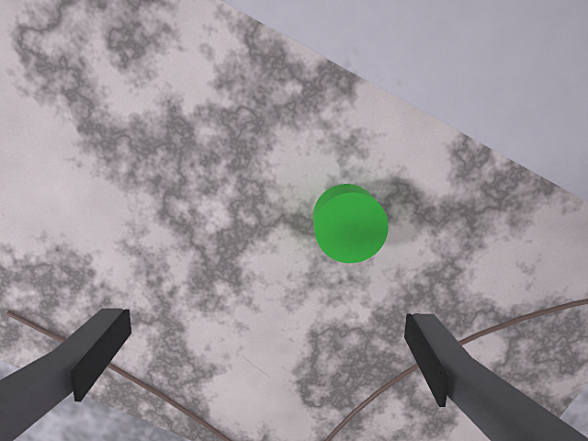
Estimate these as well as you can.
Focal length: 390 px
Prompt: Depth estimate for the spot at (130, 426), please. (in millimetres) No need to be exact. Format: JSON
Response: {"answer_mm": 272}

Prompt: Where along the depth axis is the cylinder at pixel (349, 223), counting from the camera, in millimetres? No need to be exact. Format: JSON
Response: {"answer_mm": 203}

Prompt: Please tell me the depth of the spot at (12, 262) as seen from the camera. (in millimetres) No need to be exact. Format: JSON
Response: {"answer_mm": 242}

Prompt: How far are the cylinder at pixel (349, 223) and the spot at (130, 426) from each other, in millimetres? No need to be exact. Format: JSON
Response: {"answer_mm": 213}

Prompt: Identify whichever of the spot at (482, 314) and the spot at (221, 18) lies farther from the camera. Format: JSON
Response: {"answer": "spot at (482, 314)"}

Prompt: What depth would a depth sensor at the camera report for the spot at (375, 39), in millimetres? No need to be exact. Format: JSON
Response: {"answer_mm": 206}

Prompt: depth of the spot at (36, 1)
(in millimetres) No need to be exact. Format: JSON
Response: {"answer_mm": 204}

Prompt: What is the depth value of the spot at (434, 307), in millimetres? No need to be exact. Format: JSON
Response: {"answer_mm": 245}

